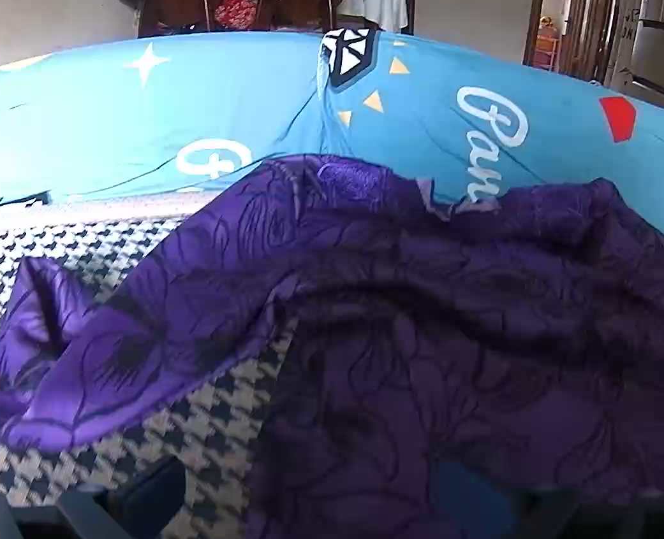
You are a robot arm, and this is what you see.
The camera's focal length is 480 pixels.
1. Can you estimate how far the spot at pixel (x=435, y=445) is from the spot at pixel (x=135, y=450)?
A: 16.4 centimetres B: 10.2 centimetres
A
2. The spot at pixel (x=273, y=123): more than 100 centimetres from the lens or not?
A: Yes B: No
B
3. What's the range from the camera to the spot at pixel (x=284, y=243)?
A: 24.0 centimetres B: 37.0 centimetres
B
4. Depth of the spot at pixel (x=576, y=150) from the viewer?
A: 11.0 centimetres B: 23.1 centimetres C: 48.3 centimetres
C
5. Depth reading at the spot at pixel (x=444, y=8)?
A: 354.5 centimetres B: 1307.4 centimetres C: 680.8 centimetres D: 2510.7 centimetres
A
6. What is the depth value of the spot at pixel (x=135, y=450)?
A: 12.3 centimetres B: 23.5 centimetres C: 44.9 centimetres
B
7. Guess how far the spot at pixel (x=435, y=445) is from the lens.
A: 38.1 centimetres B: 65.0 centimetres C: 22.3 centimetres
C
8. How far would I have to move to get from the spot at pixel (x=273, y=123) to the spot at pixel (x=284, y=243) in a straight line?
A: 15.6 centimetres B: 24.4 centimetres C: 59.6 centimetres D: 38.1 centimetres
A
